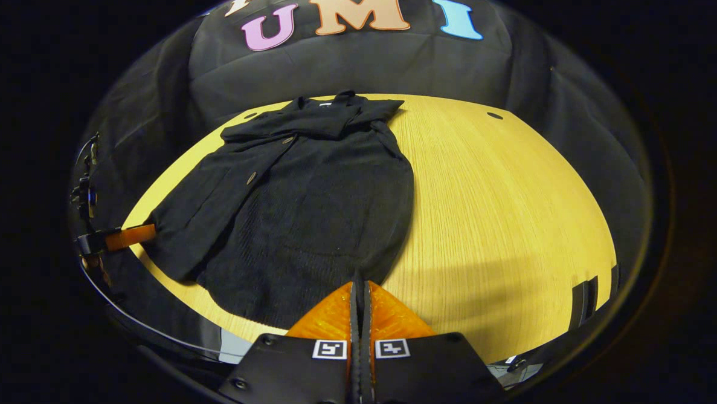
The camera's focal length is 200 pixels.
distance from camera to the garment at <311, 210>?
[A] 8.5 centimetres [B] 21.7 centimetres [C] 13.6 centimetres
[B]
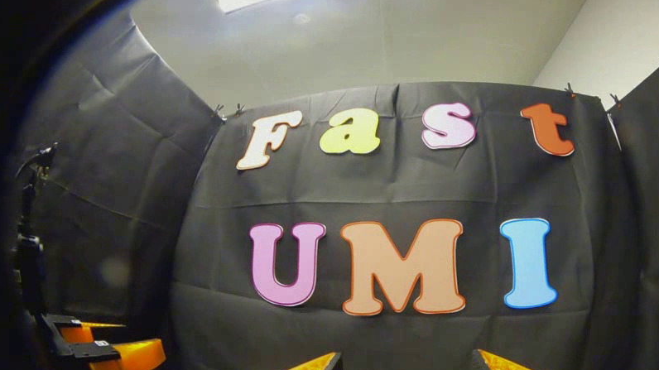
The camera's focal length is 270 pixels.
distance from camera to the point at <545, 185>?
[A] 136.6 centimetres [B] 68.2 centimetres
[B]
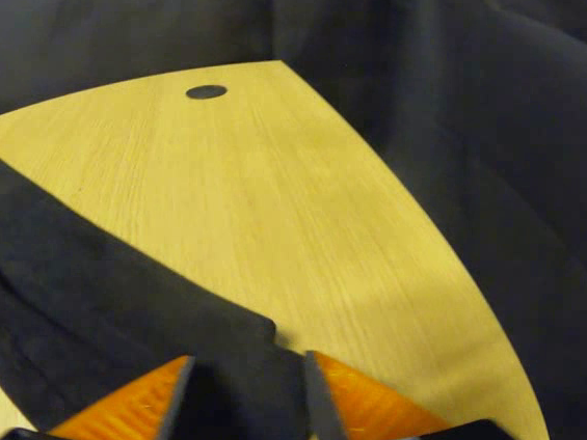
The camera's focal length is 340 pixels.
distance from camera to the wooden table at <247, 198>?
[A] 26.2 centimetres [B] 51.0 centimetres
[A]
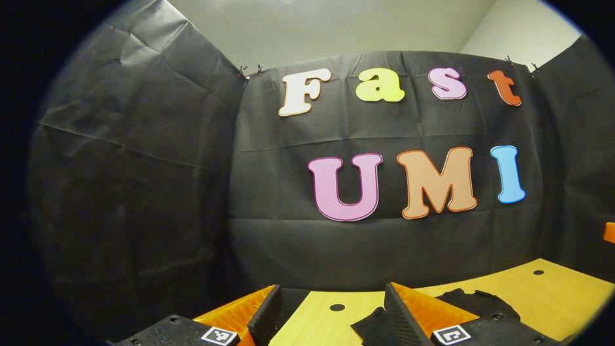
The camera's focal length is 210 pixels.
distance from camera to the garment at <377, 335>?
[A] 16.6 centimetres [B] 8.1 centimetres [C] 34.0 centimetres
[C]
